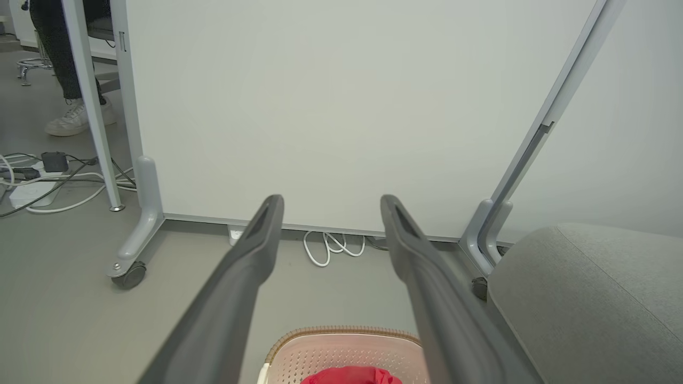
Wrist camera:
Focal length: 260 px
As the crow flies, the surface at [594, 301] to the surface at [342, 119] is 582 mm.
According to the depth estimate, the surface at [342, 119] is 620 mm from the camera.
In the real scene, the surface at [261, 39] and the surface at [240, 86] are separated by 105 mm, point to point.
